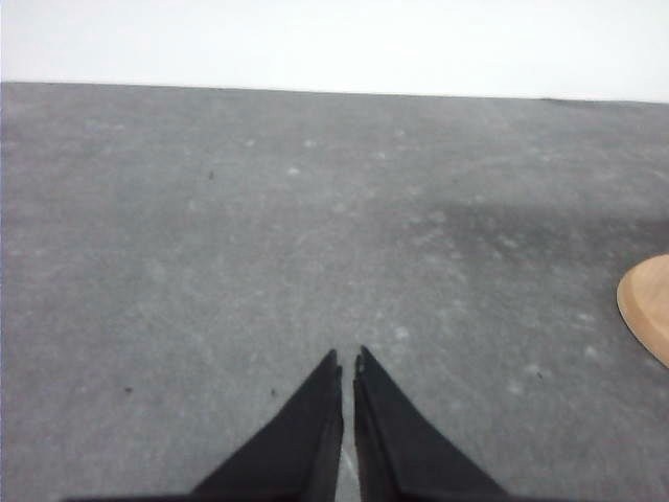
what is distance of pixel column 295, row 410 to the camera 9.3 centimetres.
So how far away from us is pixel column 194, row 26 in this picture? 63.7 centimetres.
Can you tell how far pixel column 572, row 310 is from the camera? 32.1 centimetres.
